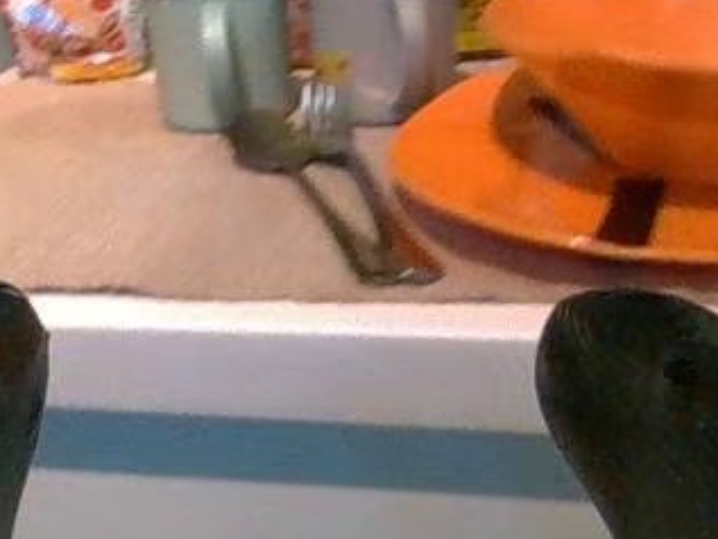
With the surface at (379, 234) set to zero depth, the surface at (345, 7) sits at one hundred eleven millimetres.
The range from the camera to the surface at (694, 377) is eighty-two millimetres.
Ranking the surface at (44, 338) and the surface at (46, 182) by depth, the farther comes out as the surface at (46, 182).
